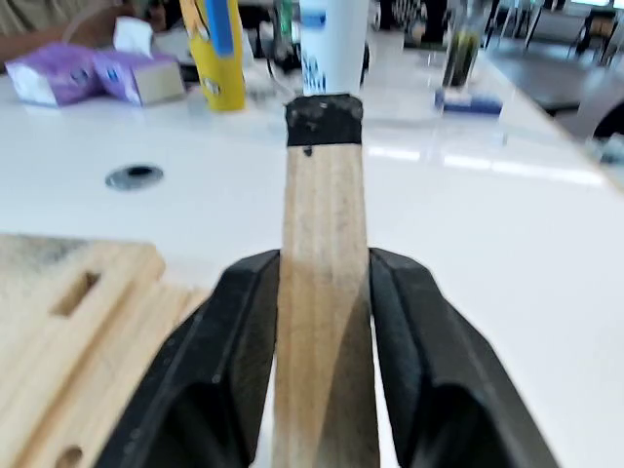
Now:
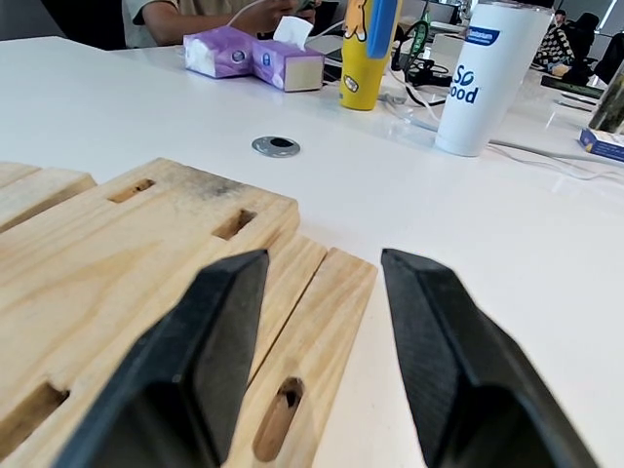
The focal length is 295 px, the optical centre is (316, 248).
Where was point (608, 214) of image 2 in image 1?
[459, 170]
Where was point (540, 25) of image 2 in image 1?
[362, 6]
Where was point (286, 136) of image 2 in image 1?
[146, 161]
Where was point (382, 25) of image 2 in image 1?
[220, 24]
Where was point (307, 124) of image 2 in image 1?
[172, 140]
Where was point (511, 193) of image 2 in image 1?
[376, 171]
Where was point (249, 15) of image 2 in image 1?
[86, 25]
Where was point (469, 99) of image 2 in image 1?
[321, 85]
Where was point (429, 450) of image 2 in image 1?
on the gripper
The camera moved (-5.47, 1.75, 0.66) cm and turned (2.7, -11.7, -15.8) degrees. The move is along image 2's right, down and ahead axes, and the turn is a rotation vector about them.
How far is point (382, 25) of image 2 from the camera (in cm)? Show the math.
Match in image 1: (220, 24)
Lens distortion: small
Corrected for the turn = (220, 24) rotated by (-2.7, 11.7, 15.8) degrees = (343, 41)
Parallax in x = 343 - 382 = -39 px
Pixels from centre = 343 - 316 = 27 px
Depth = (focal length * move right - pixels from centre * move ahead) / parallax = (295 * (-5.47) - 27 * 0.66) / (-39) = (-1613.65 - 17.82) / (-39) = -1631.47 / (-39) = 41.8 cm
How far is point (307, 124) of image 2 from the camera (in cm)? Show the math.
Match in image 1: (172, 140)
Lens distortion: small
Corrected for the turn = (172, 140) rotated by (-2.7, 11.7, 15.8) degrees = (271, 137)
Parallax in x = 271 - 307 = -36 px
Pixels from centre = 271 - 316 = -45 px
Depth = (focal length * move right - pixels from centre * move ahead) / parallax = (295 * (-5.47) - (-45) * 0.66) / (-36) = (-1613.65 - (-29.7)) / (-36) = -1583.95 / (-36) = 44.0 cm
